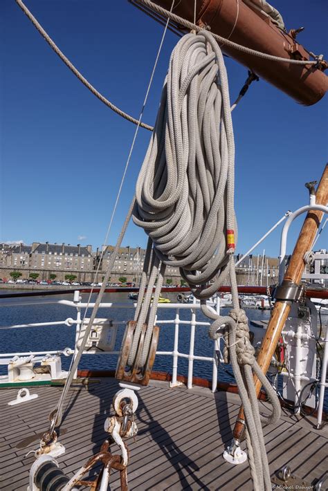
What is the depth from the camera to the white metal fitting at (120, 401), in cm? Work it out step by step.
Edge pixels: (122, 388), (122, 415)
Physical size parallel to the image plane ≈ 15.3 cm
Size in pixels = 415 - 388 = 27 px
Focal length ≈ 350 px
Depth = focal length × physical size / size in pixels = 350 × 15.3 / 27 = 198.3 cm
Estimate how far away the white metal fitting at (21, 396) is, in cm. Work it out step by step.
Edge pixels: (7, 403), (37, 394)
Physical size parallel to the image plane ≈ 34.8 cm
Size in pixels = √((37 - 7)² + (403 - 394)²) = 31 px
Depth = focal length × physical size / size in pixels = 350 × 34.8 / 31 = 392.9 cm
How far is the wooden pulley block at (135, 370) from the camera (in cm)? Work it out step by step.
Edge pixels: (145, 323), (131, 383)
Physical size parallel to the image plane ≈ 34.5 cm
Size in pixels = √((145 - 131)² + (383 - 323)²) = 62 px
Depth = focal length × physical size / size in pixels = 350 × 34.5 / 62 = 194.8 cm
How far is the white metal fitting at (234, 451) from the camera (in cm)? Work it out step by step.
Edge pixels: (227, 447), (246, 461)
Physical size parallel to the image plane ≈ 18.1 cm
Size in pixels = √((246 - 227)² + (461 - 447)²) = 24 px
Depth = focal length × physical size / size in pixels = 350 × 18.1 / 24 = 264.0 cm
